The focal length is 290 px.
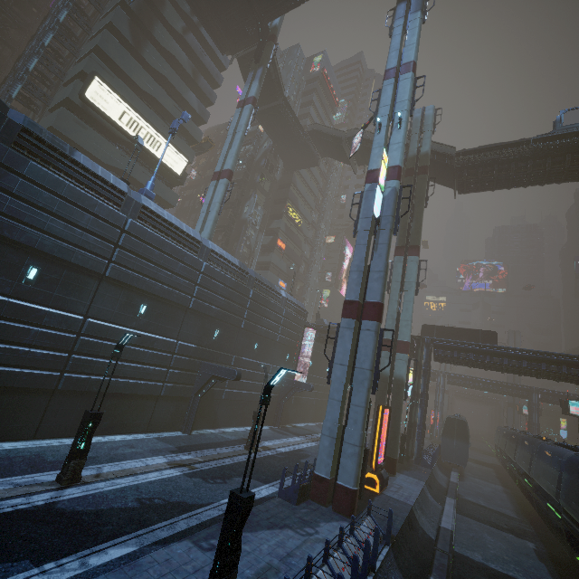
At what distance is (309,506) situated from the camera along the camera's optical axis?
13.4m

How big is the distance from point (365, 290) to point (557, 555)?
19392 millimetres

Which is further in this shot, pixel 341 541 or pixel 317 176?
pixel 317 176

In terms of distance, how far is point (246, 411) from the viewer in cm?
2677

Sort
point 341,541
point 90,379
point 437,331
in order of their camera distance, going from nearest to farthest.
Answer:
point 341,541 < point 90,379 < point 437,331

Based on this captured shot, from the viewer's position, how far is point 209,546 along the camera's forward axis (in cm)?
891

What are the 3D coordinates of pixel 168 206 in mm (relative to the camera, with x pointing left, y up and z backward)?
(13637, 9347, -32688)

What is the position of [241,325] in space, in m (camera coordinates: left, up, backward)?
(4.22, -3.12, -25.25)

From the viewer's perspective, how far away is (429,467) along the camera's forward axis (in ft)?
88.5

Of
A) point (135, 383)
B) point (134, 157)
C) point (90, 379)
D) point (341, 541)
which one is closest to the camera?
point (341, 541)

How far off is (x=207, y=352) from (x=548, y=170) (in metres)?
34.0

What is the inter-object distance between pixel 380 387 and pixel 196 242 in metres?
18.8

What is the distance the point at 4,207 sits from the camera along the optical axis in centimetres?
1222

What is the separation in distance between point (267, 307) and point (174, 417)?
40.9 feet

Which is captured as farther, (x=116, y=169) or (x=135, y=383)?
(x=116, y=169)

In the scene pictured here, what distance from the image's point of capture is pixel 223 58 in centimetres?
3753

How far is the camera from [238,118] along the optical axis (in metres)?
29.5

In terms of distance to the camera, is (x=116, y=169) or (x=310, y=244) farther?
(x=310, y=244)

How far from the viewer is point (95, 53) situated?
26.1 metres

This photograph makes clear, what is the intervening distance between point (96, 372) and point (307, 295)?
48.5 m

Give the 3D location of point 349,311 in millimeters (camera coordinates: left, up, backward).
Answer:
(-3377, -1244, -16250)

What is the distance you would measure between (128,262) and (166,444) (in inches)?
430

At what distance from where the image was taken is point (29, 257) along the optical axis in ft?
43.1
